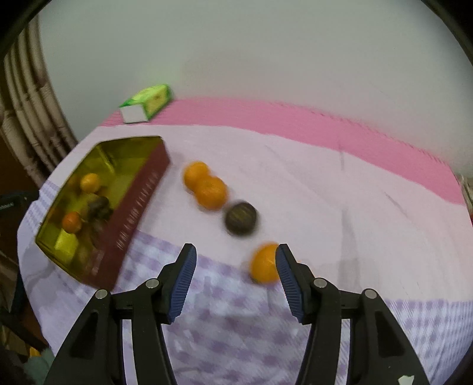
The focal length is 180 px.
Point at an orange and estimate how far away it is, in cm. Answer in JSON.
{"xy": [264, 263], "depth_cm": 15.0}
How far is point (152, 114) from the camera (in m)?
0.396
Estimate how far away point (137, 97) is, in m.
0.366
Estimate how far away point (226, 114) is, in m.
0.369
